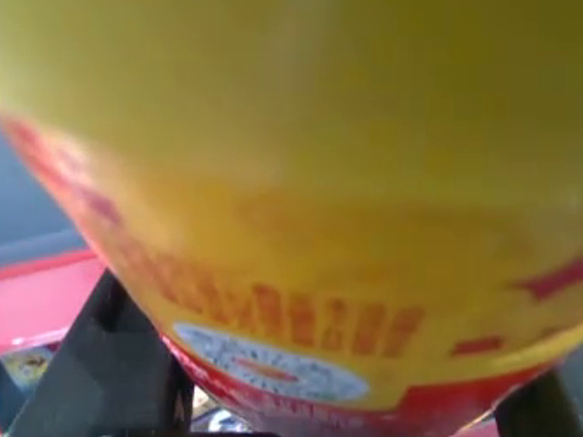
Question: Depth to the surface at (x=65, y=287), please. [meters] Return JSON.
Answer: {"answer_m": 0.235}

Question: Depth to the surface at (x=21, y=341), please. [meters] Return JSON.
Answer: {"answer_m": 0.242}

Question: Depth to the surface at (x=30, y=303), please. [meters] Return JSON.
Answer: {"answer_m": 0.233}

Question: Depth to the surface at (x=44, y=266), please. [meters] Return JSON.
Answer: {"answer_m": 0.233}

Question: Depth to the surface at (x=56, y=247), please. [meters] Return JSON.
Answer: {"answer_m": 0.250}

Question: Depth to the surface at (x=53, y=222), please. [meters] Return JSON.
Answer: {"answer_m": 0.266}

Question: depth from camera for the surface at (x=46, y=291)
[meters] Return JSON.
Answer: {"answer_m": 0.233}

